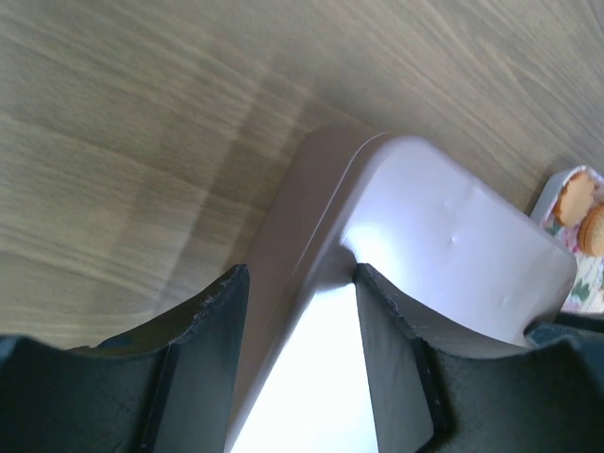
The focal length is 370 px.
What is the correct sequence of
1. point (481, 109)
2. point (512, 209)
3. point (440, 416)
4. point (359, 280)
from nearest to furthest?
point (440, 416), point (359, 280), point (512, 209), point (481, 109)

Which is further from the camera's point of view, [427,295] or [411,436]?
[427,295]

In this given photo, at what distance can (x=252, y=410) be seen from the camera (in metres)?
0.155

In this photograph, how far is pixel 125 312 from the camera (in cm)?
18.0

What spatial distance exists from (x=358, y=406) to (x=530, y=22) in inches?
10.20

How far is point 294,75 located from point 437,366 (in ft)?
0.520

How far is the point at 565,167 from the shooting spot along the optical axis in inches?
11.74

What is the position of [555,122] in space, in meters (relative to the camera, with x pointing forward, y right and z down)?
(0.276, 0.189, -0.081)

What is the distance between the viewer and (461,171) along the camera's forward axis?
0.172m

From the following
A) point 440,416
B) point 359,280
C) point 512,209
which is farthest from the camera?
point 512,209

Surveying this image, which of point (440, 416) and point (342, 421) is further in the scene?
point (342, 421)

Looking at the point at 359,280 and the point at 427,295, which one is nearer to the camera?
the point at 359,280

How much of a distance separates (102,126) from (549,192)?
0.998 ft

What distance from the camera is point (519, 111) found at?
25.7 cm

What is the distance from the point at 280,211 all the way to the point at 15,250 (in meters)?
0.115

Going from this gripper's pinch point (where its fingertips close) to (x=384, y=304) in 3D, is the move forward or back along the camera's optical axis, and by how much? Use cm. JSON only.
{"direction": "back", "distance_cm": 4.8}

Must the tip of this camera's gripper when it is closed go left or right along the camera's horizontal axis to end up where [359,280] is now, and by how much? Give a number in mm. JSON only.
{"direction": "right", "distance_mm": 23}

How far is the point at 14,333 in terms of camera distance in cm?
16.2

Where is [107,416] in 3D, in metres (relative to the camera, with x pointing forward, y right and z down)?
(0.052, -0.028, 0.027)

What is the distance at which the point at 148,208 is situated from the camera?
17.1 centimetres

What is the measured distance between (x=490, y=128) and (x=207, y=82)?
0.622ft

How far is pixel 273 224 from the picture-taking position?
18.8 centimetres

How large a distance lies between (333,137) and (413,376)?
0.126m

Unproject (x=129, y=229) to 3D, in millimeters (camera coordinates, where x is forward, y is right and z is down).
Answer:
(170, -81, 0)

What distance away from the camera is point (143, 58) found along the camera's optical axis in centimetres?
15.3

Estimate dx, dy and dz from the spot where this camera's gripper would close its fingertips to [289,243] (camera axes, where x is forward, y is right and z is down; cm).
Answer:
(2.0, -0.5, -1.1)

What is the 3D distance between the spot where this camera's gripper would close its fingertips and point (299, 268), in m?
0.006
